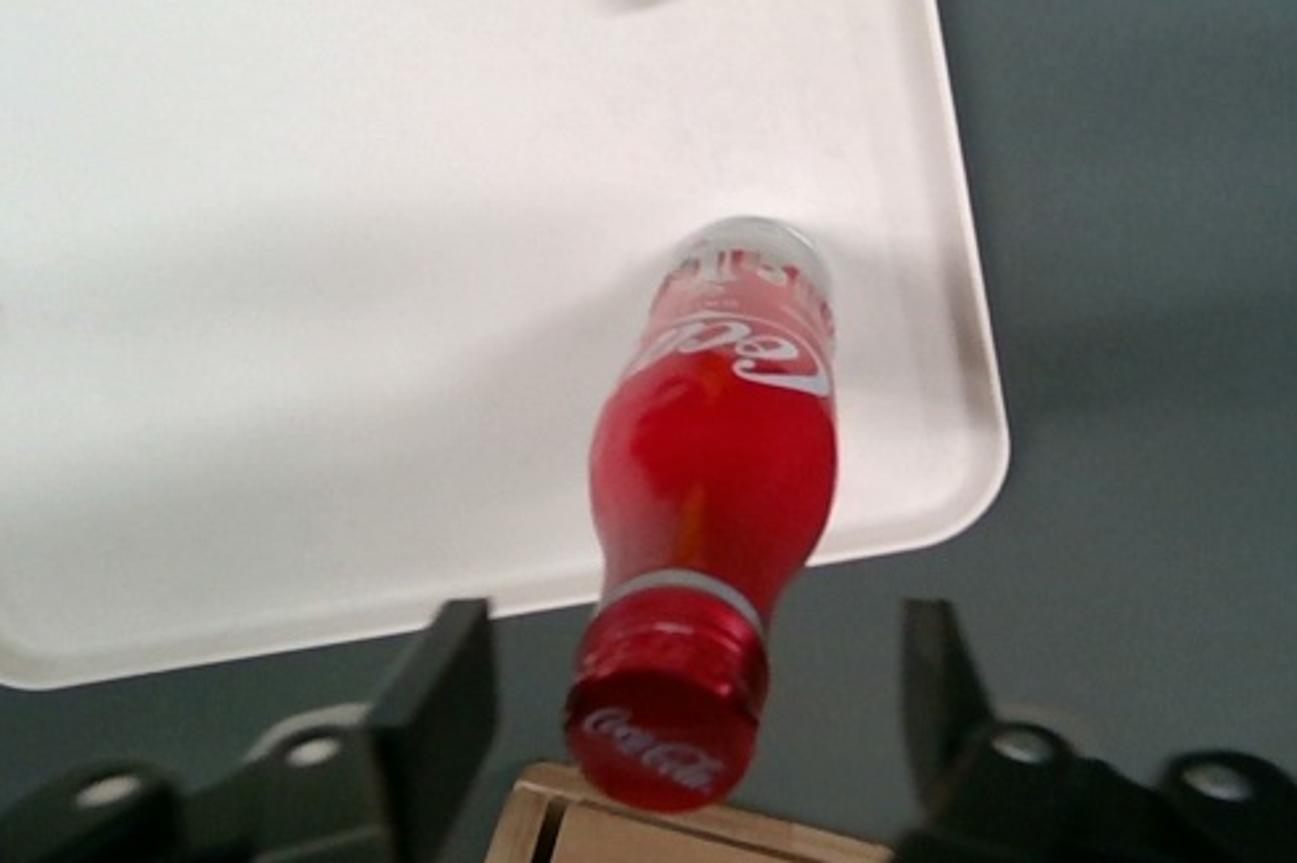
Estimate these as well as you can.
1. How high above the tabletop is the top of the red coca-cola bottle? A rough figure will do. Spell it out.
One hundred seventy-nine millimetres.
